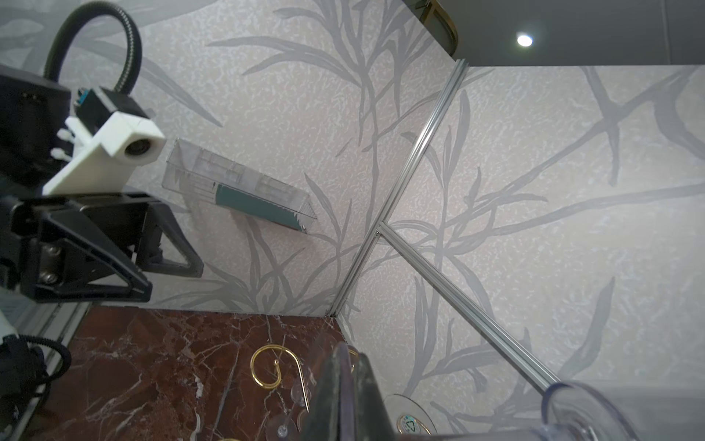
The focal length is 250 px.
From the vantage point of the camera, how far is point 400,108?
775mm

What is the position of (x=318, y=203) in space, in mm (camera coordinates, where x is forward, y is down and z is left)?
(800, -57, 80)

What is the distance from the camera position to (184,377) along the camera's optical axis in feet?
1.778

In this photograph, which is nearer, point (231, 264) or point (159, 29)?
point (159, 29)

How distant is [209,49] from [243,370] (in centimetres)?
69.7

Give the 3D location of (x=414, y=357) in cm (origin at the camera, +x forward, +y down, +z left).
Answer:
(71.2, 36.3, -20.3)

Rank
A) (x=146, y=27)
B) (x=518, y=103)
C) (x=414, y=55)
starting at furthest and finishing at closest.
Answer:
(x=414, y=55) → (x=518, y=103) → (x=146, y=27)

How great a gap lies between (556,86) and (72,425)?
1131 millimetres

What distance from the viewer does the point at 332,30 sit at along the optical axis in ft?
1.987

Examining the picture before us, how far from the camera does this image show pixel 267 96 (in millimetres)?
610

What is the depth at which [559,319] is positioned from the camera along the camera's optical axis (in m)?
0.487

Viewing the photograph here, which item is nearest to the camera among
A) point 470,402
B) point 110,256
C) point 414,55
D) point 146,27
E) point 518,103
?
point 110,256

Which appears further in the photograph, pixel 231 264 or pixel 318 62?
pixel 231 264

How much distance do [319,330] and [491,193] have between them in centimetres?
67.2

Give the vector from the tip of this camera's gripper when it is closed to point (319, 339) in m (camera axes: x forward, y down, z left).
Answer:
(0.735, 0.316, 0.078)

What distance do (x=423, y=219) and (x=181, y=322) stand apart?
0.740 meters

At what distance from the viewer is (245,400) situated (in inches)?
22.11

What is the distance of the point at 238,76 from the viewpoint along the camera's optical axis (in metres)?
0.568

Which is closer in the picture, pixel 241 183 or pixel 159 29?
pixel 159 29

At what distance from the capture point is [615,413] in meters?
0.099

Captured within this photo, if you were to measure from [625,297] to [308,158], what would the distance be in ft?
2.365

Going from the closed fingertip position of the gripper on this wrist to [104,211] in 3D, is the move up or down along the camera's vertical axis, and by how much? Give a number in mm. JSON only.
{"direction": "up", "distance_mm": 59}

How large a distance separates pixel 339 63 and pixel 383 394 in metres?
0.900

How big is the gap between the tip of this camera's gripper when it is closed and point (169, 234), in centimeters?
21.7

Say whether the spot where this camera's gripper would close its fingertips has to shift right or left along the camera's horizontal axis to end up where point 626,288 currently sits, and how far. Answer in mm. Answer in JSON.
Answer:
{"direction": "right", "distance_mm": 490}

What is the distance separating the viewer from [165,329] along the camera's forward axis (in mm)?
612

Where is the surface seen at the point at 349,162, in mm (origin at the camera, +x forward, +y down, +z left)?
(781, -177, -17)
